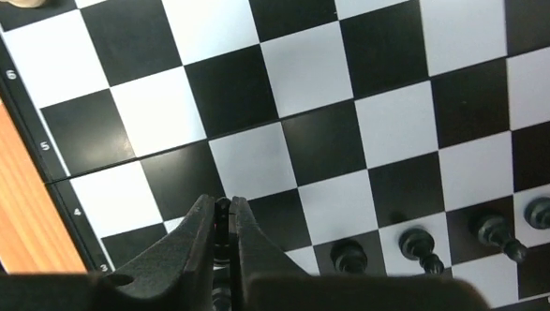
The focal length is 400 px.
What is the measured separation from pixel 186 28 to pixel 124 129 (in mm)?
50

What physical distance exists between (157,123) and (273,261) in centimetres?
10.1

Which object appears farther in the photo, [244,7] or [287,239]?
[287,239]

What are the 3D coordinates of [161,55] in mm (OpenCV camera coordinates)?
(-45, -39, 156)

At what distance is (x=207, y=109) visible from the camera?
16.5 centimetres

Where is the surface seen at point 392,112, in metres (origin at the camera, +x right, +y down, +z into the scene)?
(0.049, -0.018, 0.173)

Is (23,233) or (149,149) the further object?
(23,233)

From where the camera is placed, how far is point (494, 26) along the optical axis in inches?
6.49

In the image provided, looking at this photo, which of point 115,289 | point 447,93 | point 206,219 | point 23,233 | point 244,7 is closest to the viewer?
point 115,289

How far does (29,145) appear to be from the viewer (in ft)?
0.538

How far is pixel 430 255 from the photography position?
192mm

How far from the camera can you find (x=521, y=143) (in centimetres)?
18.4

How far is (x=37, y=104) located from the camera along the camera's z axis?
0.158 meters

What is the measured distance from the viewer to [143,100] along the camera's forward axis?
0.161m

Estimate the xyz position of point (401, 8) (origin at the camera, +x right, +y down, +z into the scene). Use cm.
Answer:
(4.8, -5.6, 15.9)

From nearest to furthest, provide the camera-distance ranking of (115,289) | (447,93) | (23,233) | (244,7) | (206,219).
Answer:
(115,289) < (206,219) < (244,7) < (447,93) < (23,233)

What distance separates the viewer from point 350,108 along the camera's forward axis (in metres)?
0.171

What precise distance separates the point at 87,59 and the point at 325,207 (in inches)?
4.70

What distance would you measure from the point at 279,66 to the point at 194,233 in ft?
0.277

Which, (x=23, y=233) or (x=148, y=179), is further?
(x=23, y=233)

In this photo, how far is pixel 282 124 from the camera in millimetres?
171

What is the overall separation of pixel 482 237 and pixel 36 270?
223 mm

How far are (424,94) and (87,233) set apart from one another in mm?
161
